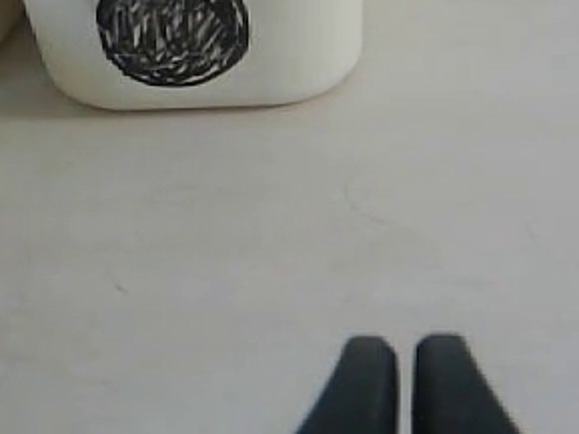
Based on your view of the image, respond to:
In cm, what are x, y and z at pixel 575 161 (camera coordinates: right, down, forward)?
(13.0, -2.5, 43.7)

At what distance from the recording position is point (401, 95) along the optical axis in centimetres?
49.1

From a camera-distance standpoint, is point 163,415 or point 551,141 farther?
point 551,141

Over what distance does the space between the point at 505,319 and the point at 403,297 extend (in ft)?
0.132

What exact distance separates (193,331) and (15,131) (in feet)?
0.556

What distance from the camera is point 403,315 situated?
374 mm

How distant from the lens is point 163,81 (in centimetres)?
47.6

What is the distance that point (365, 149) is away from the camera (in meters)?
0.457

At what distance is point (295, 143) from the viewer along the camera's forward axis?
1.530ft

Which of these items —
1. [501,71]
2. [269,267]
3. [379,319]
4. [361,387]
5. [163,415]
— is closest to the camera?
[361,387]

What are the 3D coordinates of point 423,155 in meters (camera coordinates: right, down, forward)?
(0.061, -0.028, 0.451)

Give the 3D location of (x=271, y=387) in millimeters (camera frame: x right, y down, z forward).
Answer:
(-6, 59, 354)

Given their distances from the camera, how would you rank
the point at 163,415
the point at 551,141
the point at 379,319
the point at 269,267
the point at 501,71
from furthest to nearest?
1. the point at 501,71
2. the point at 551,141
3. the point at 269,267
4. the point at 379,319
5. the point at 163,415

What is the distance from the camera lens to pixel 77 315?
39.2 cm

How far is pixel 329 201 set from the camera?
0.431 meters

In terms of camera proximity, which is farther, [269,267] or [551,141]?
[551,141]

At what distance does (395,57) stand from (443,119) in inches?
2.52

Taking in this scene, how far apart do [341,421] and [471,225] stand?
0.323m

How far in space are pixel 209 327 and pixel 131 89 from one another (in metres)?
0.151

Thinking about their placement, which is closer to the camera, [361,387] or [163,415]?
[361,387]

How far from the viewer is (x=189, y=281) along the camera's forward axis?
0.399 meters

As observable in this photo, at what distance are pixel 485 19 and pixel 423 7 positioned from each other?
1.50 inches

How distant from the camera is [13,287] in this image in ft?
1.334
